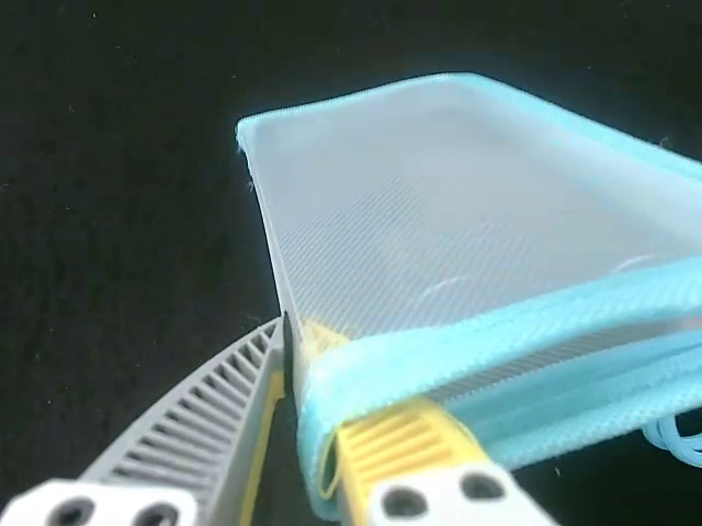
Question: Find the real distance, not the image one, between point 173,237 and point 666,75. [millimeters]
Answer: 292

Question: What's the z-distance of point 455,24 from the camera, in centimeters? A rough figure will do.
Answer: 32

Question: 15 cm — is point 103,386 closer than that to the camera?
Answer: no

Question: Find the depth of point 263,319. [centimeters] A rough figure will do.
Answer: 24

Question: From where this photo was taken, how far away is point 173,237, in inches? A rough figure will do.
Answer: 10

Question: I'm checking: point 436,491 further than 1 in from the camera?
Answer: yes

